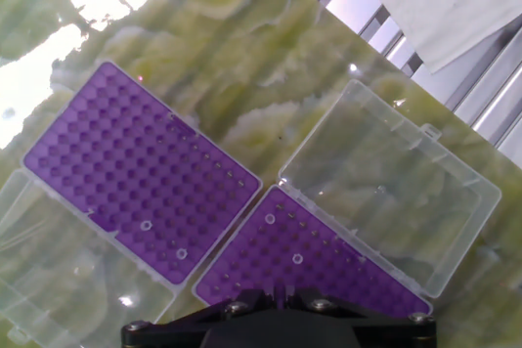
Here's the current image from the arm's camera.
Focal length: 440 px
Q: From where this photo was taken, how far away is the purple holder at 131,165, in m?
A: The distance from the camera to the purple holder at 131,165 is 0.267 m.
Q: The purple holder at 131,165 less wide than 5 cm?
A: no
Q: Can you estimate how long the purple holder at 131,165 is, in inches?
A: Judging from the image, the purple holder at 131,165 is about 4.7 in long.
